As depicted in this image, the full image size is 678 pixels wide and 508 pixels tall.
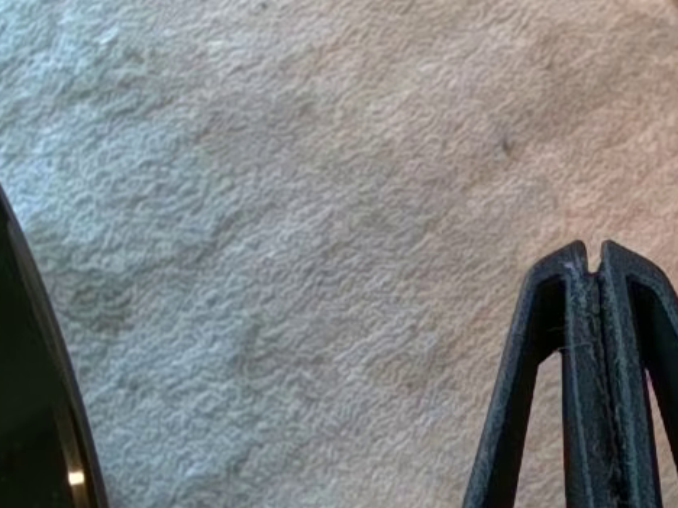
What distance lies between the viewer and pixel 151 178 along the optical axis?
2.585ft

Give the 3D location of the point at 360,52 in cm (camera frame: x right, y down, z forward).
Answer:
(2.0, -16.1, 79.1)

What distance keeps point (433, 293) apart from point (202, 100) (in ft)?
0.811

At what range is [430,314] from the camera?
0.715 meters

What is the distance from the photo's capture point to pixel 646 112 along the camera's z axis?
2.409 feet

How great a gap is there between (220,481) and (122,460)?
0.240 ft

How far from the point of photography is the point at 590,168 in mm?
728

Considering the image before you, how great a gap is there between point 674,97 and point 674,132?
0.099 feet

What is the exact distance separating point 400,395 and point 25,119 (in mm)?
380

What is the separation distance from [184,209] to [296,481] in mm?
232

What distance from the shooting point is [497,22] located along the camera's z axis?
77.9 cm

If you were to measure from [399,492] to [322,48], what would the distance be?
14.30 inches

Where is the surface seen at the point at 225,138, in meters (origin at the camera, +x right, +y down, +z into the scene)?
(-0.086, -0.089, 0.788)

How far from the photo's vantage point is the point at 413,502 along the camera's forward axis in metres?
0.676

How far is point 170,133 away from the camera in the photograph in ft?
2.613

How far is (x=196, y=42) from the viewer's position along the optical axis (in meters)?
0.817

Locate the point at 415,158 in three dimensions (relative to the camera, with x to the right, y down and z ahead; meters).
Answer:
(0.062, -0.073, 0.755)

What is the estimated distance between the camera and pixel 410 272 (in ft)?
2.388
